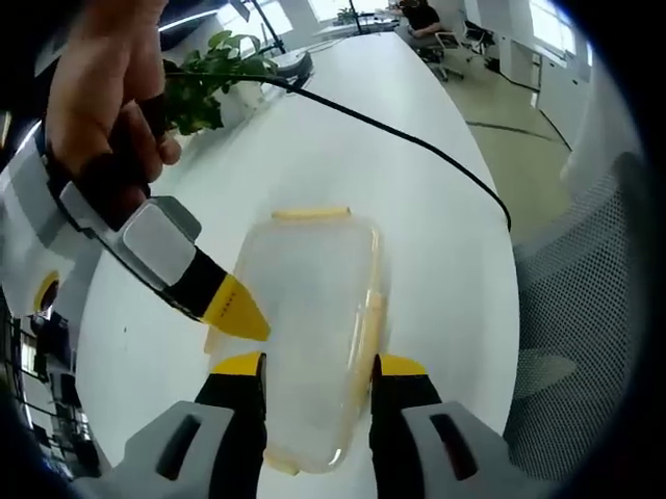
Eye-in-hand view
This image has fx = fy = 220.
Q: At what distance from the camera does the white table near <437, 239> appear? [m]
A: 0.198 metres
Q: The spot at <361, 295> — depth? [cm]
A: 19.8 centimetres
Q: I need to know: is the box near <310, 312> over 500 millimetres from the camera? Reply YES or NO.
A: NO
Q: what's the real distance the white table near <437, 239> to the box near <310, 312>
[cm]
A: 14.3 centimetres
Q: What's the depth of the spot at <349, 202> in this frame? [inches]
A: 9.9 inches
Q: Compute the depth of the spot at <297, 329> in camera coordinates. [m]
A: 0.202 metres
